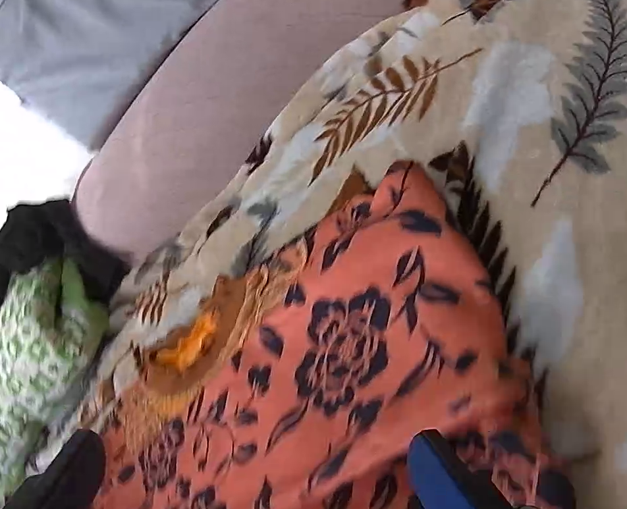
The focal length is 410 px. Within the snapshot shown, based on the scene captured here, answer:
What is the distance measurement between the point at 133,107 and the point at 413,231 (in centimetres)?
53.0

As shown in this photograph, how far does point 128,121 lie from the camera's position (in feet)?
1.852

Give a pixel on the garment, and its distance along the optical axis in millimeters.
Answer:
(312, 444), 194 millimeters

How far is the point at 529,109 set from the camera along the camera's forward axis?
9.29 inches

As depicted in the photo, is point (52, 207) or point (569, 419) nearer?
point (569, 419)

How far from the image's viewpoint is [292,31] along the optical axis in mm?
458

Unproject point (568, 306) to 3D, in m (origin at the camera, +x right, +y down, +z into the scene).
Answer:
(0.119, 0.018, 0.159)

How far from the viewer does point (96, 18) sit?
20.16 inches

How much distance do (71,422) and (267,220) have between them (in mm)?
456

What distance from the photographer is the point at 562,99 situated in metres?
0.219

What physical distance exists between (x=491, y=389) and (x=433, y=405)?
28 millimetres

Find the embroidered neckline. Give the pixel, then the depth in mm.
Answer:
(186, 351), 376 mm

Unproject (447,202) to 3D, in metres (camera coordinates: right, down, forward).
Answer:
(0.083, -0.034, 0.242)

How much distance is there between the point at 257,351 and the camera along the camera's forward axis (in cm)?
28.6

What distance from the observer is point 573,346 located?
0.485 feet

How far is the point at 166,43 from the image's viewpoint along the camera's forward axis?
1.788 ft

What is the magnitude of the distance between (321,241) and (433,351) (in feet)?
0.508

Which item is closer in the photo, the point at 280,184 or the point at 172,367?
the point at 172,367

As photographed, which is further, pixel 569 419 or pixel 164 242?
pixel 164 242
